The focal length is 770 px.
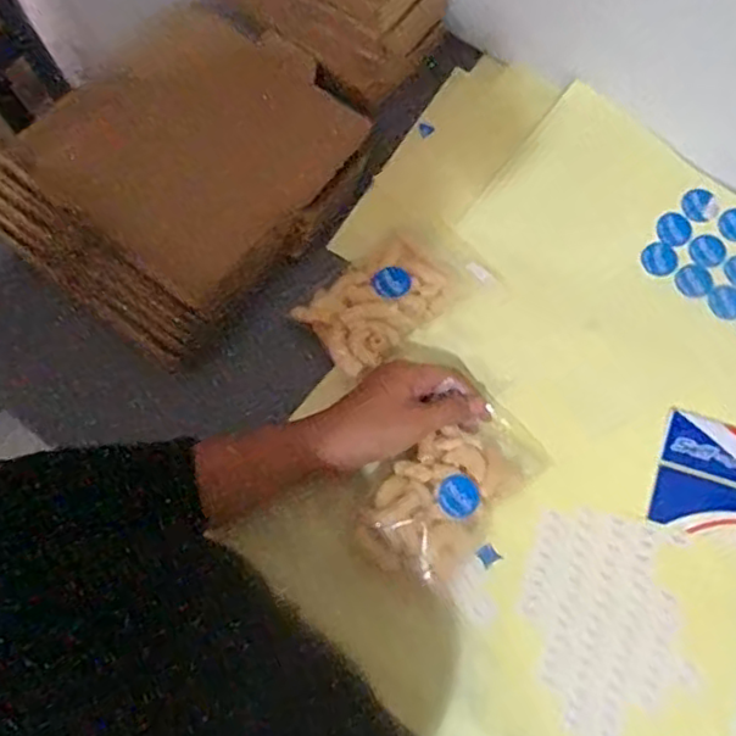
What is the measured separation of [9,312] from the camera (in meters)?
0.628

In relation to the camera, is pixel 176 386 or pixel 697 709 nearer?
pixel 697 709

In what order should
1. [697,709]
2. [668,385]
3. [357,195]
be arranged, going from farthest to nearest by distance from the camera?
[357,195] > [668,385] > [697,709]

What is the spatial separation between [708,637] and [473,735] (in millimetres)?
175

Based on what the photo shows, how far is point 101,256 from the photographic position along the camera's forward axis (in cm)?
62.0

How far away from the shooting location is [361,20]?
57.2 centimetres

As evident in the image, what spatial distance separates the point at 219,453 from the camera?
0.515 metres

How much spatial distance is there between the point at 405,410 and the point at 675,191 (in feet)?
0.978

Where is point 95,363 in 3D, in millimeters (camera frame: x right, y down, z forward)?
(-227, -4, 641)

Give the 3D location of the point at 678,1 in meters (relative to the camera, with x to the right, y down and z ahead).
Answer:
(0.245, -0.289, 0.607)

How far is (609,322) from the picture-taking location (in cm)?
60.1

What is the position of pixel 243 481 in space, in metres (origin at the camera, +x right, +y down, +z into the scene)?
(-0.084, 0.077, 0.518)

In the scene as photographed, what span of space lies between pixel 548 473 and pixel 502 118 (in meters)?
0.307

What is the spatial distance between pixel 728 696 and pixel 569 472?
0.587ft

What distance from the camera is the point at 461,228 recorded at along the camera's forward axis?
623mm

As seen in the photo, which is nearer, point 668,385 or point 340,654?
point 340,654

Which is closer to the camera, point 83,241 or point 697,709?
point 697,709

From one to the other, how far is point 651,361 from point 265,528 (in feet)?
1.035

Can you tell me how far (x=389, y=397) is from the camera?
530 millimetres

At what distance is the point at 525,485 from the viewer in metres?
0.556

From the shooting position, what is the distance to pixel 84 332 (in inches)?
24.95

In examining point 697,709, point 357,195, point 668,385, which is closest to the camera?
point 697,709

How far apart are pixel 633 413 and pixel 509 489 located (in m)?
0.113
